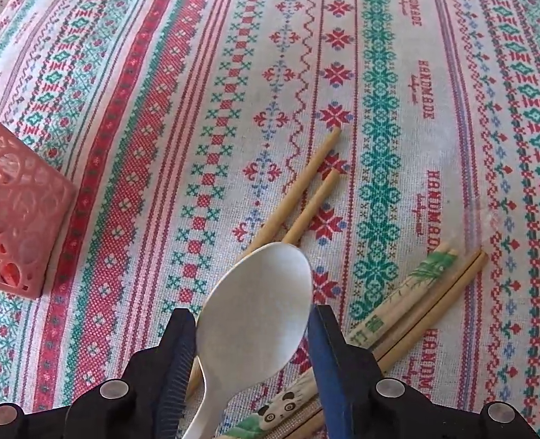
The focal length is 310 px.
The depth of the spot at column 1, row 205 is 14 centimetres.
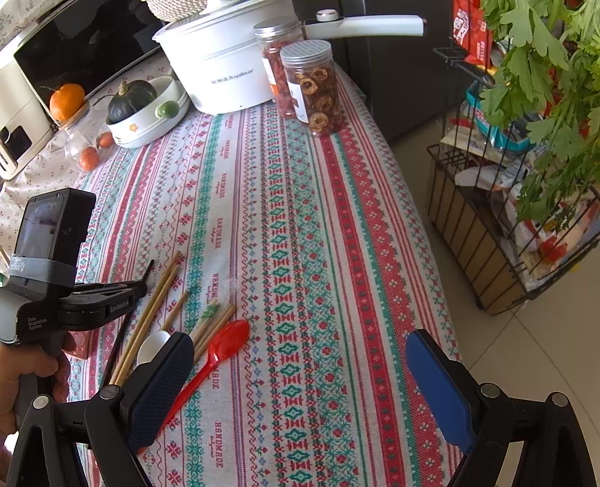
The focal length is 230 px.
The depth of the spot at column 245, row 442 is 18 centimetres.
